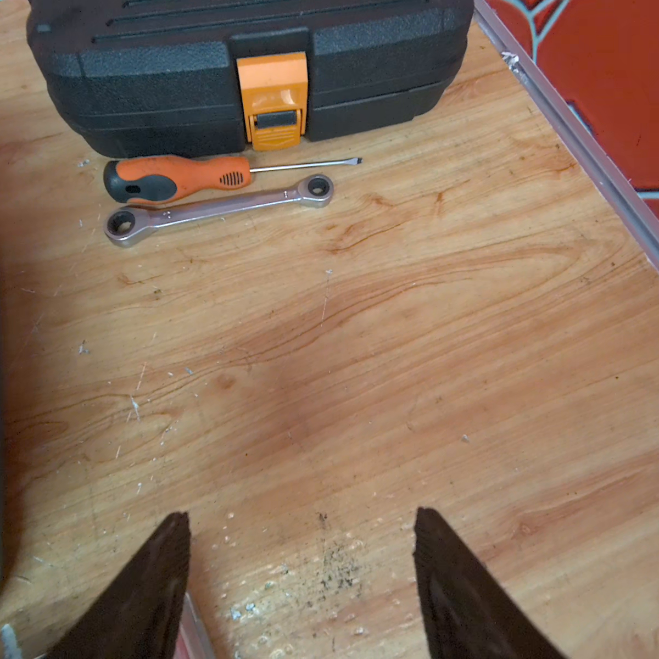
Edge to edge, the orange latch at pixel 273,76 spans 0.036 m.
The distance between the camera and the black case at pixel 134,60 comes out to 0.184 m.
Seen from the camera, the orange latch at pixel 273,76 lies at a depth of 0.196 m.
